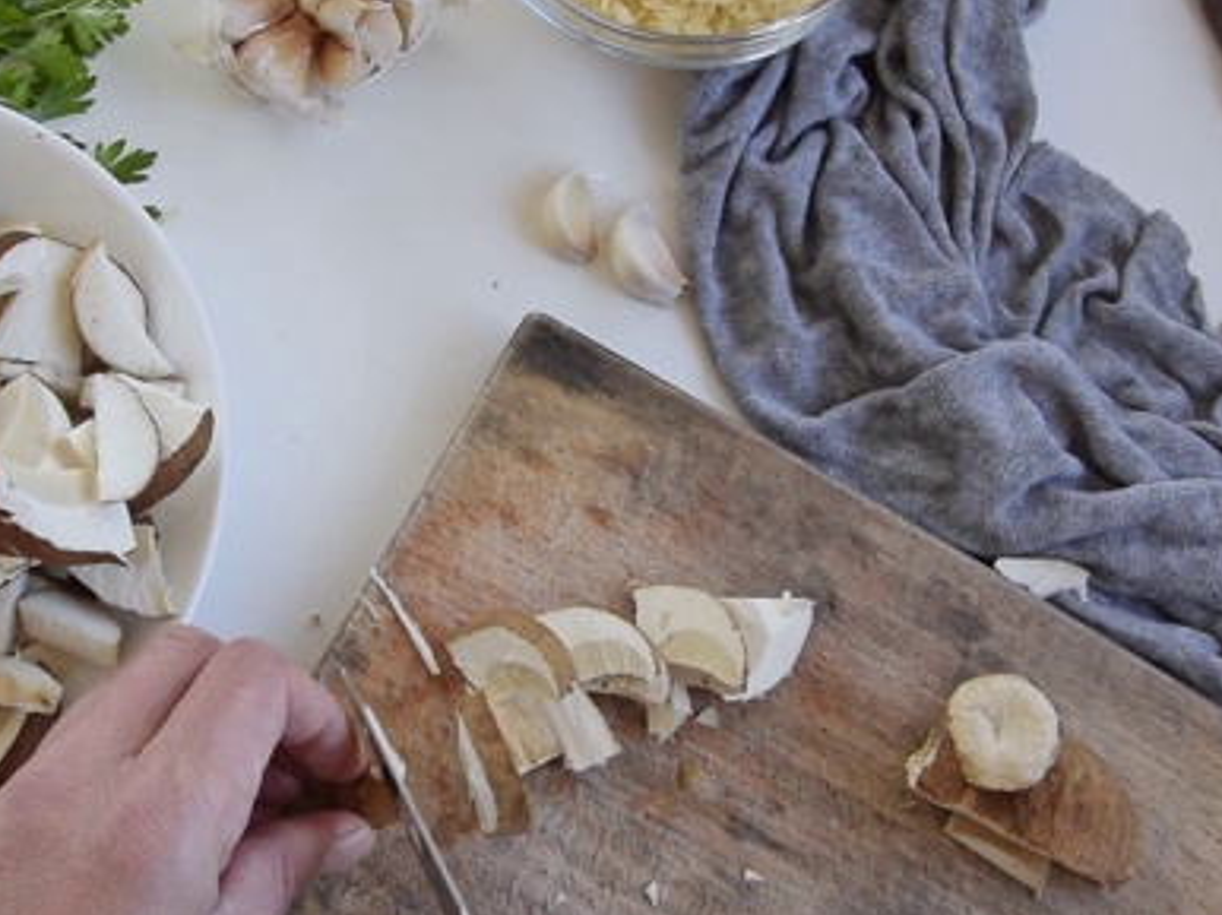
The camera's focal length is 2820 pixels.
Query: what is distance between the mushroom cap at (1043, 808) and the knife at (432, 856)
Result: 20.2 cm
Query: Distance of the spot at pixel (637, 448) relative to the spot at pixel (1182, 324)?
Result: 20.4 cm
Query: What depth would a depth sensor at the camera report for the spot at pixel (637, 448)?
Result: 92.7 cm
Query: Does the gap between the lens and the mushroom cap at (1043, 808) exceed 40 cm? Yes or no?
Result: yes
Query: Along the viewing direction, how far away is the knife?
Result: 82.7 cm
